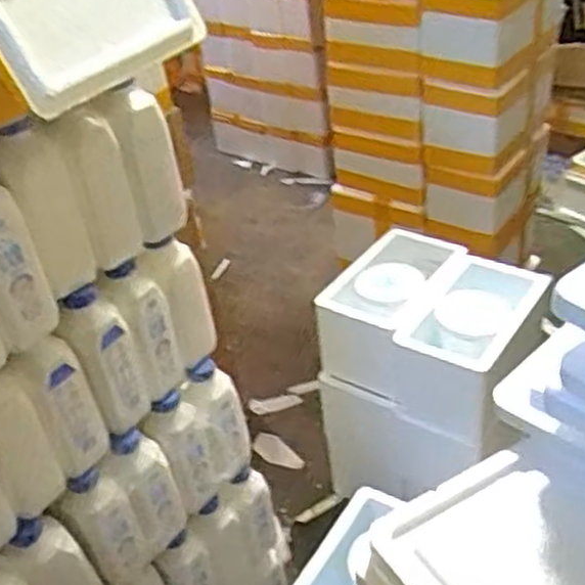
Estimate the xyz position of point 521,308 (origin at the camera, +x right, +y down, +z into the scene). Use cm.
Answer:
(37.9, 2.6, 130.2)

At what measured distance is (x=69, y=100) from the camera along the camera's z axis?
711 millimetres

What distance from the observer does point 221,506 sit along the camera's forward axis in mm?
1156

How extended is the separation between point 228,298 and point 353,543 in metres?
1.068

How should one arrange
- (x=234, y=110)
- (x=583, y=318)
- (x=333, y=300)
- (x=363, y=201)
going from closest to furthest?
(x=583, y=318) → (x=333, y=300) → (x=363, y=201) → (x=234, y=110)

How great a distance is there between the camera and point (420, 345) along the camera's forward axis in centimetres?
124.1

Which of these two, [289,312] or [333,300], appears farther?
[289,312]

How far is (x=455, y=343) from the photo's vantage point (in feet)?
4.055

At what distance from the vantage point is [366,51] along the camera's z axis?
1541 mm

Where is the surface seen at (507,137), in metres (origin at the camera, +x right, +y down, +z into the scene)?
(0.416, -0.299, 1.530)

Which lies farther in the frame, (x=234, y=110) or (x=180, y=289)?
(x=234, y=110)

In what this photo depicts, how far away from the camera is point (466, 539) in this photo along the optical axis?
44.5 cm

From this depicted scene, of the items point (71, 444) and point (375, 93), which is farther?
point (375, 93)

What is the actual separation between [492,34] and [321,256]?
2.727ft

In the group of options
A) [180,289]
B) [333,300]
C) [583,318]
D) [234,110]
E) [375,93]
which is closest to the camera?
[583,318]

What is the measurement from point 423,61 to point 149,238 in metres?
0.745

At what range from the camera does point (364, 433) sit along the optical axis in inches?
56.70

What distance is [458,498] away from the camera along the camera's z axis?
466 mm

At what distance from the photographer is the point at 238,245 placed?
237.8cm

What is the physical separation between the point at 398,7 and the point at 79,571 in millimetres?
1101

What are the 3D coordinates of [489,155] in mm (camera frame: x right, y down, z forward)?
(369, -256, 1483)

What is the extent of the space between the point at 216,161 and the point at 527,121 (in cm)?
141.4

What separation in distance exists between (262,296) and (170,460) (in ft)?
3.876
